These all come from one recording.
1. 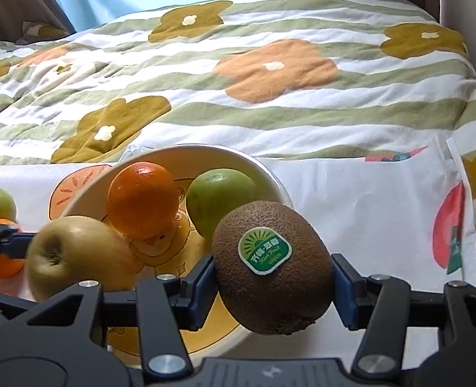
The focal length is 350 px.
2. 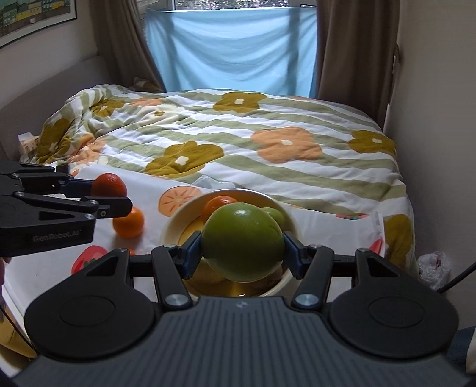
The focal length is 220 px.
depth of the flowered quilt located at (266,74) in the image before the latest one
Approx. 30.6 inches

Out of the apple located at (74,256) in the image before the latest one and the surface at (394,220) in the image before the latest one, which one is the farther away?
The surface at (394,220) in the image before the latest one

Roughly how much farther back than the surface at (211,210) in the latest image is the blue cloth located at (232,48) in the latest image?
Approx. 42.0 inches

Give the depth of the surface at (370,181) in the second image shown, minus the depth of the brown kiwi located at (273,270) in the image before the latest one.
21.4 inches

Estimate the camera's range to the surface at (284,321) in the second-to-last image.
Approx. 4.7 inches

